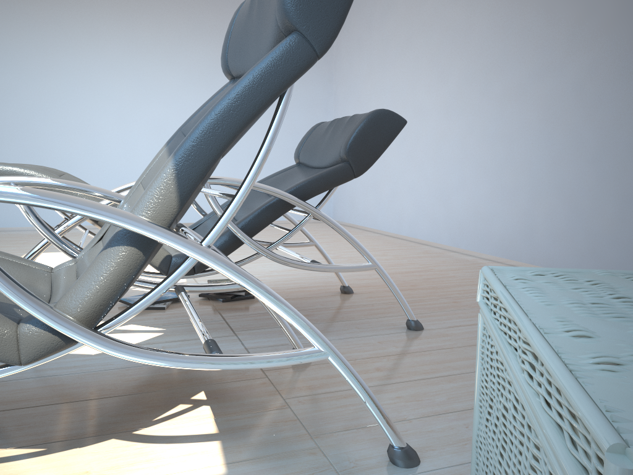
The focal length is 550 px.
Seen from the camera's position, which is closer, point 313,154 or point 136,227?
point 136,227

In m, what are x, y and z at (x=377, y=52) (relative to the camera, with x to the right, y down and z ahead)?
(0.67, -2.04, 6.04)

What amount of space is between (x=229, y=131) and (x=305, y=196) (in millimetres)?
1108

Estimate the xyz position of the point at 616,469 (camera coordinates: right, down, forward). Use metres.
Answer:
(0.19, 0.15, 0.35)

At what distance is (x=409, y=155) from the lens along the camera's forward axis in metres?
5.46

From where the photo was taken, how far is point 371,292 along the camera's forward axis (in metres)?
3.14

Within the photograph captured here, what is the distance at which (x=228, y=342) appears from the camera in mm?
2221

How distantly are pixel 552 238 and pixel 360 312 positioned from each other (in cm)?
174

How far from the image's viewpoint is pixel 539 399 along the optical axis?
0.59m

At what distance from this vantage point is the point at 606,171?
3.28 m

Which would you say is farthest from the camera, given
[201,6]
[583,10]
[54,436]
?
[201,6]

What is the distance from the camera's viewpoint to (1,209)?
20.0 feet

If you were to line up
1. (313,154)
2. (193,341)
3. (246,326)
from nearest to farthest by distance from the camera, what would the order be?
1. (193,341)
2. (246,326)
3. (313,154)

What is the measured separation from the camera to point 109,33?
20.5 feet

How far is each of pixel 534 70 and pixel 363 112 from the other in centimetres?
281

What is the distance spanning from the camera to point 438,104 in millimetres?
4943

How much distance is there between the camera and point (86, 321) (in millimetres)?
1059

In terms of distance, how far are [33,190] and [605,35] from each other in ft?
11.1

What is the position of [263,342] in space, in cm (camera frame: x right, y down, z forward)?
(-22, 43, 222)

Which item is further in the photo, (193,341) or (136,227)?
(193,341)

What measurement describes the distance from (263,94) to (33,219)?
943 millimetres

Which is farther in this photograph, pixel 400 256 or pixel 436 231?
pixel 436 231

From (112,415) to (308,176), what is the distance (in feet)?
4.34
